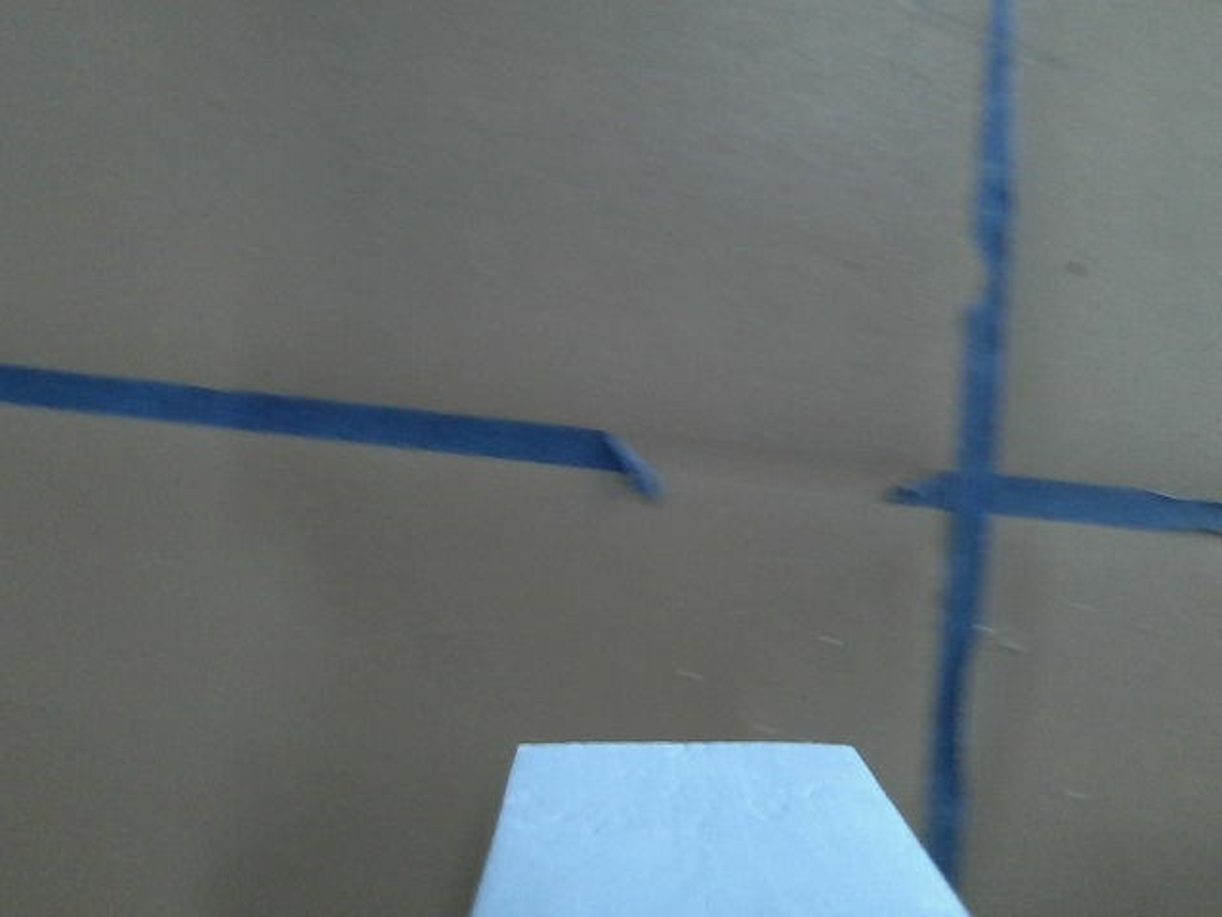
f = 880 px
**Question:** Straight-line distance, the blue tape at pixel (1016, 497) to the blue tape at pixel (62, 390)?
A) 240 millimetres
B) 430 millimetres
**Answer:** A) 240 millimetres

